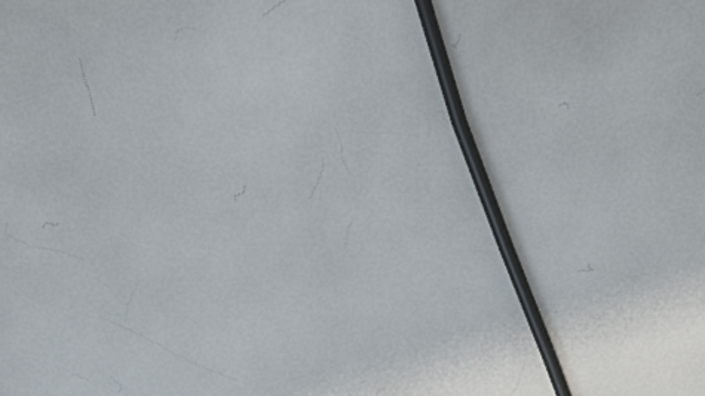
**Question:** The spot at column 278, row 337 — depth (metres)?
**Answer:** 0.201 meters

**Question:** Estimate how far from the lens the spot at column 153, row 344 is. Measure in metres.
**Answer:** 0.202 meters

**Question:** How far from the camera would you say the spot at column 250, row 212 is (metres)?
**Answer:** 0.193 meters

**Question:** Tell me the distance from the viewpoint to the spot at column 80, row 70. Measure in metres.
**Answer:** 0.187 meters

**Question:** Compute the depth of the spot at column 684, row 61 in camera coordinates. Measure in metres.
**Answer:** 0.183 meters

**Question:** Please estimate how far the spot at column 80, row 70 lies from the spot at column 250, row 212. Measure in metres.
**Answer:** 0.047 meters

**Question:** Tell me how far into the scene the spot at column 471, row 239 sits, measured from the camera. Measure in metres.
**Answer:** 0.194 meters

**Question:** Is the separation between the spot at column 573, row 202 and the camera under 0.3 meters?
**Answer:** yes

